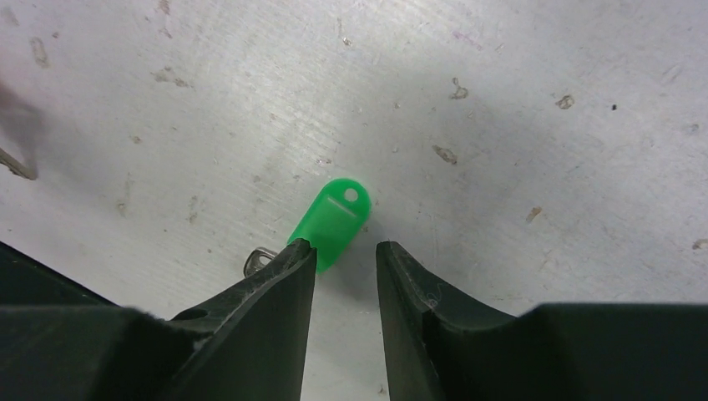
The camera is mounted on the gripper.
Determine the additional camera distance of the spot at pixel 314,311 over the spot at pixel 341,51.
4.2 cm

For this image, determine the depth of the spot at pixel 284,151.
15.0 cm

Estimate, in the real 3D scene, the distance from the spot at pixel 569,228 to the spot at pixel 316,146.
10.6 cm

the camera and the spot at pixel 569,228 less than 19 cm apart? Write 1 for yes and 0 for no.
1

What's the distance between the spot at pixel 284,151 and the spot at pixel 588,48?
11.5 cm

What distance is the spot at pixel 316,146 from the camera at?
14.7 cm

